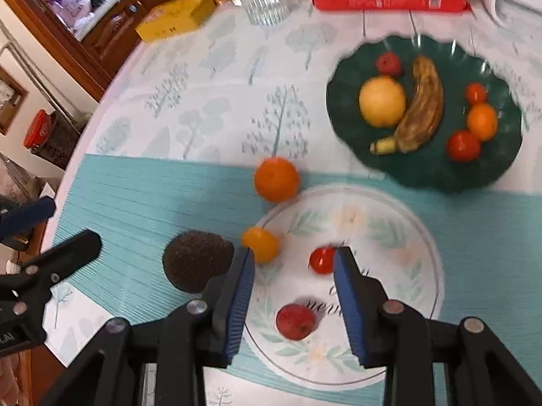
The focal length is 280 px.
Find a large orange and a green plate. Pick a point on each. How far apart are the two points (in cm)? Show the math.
Large orange: pixel (275, 175), depth ≈ 26.8 cm
Green plate: pixel (424, 167), depth ≈ 26.4 cm
Difference in the image plane ≈ 15.3 cm
Depth difference = 26.8 - 26.4 = 0.4 cm
Total distance = sqrt(difference in the image plane^2 + depth difference^2) = sqrt(15.3^2 + 0.4^2) = 15.3 cm
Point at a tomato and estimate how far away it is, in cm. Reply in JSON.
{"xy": [462, 147], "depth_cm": 24.2}
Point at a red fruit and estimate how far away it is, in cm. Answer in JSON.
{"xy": [296, 321], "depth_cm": 21.3}
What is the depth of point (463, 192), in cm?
22.6
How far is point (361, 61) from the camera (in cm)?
33.2
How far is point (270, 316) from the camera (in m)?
0.245
